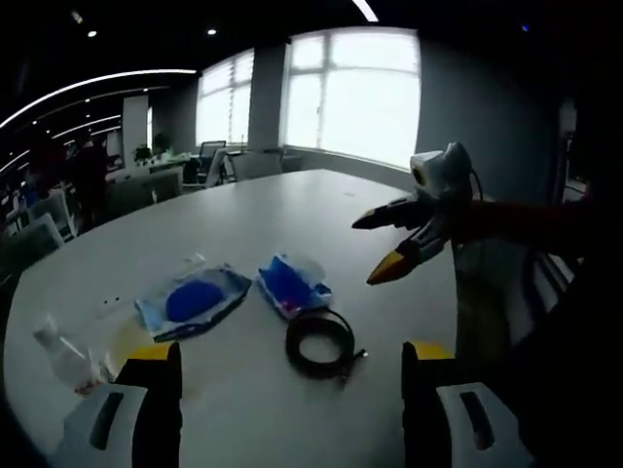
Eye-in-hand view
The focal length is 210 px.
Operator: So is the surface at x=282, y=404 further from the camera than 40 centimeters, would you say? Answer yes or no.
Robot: no
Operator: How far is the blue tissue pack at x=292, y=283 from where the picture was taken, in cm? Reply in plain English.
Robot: The distance from the camera to the blue tissue pack at x=292, y=283 is 38.7 centimeters.
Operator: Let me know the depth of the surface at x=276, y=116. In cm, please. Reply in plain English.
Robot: Measured from the camera, the surface at x=276, y=116 is 242.4 centimeters away.
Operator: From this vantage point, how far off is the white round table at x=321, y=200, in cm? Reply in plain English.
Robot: The camera is separated from the white round table at x=321, y=200 by 84.4 centimeters.
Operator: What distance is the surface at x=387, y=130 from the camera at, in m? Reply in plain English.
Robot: The camera sees the surface at x=387, y=130 at a depth of 1.796 meters.
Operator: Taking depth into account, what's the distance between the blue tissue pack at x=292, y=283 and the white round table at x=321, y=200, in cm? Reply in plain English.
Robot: The distance from the blue tissue pack at x=292, y=283 to the white round table at x=321, y=200 is 53.7 centimeters.
